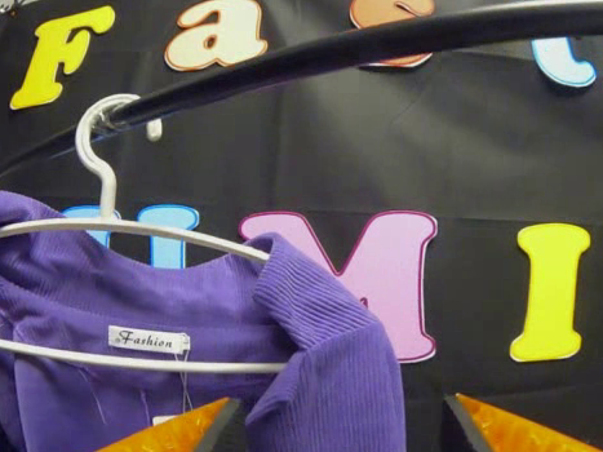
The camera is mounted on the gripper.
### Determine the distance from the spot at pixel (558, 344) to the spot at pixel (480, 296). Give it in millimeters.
215

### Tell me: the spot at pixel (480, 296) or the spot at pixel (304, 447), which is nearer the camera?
spot at pixel (304, 447)

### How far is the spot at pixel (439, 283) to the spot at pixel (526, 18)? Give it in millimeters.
656

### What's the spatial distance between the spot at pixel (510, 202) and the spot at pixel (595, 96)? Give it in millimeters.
378

